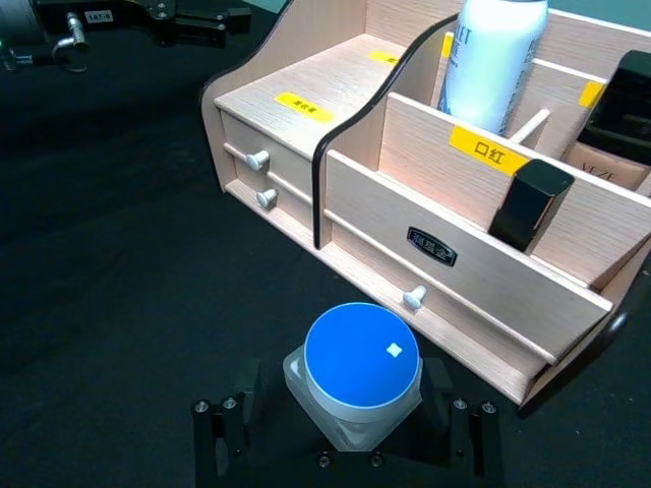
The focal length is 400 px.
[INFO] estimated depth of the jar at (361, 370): 0.18 m
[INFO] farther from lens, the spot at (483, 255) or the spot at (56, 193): the spot at (56, 193)
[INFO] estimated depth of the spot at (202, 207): 0.33 m
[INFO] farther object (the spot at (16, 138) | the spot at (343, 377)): the spot at (16, 138)
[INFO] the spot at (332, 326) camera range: 0.20 m
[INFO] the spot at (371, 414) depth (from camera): 0.17 m
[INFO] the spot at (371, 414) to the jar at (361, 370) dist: 0.02 m
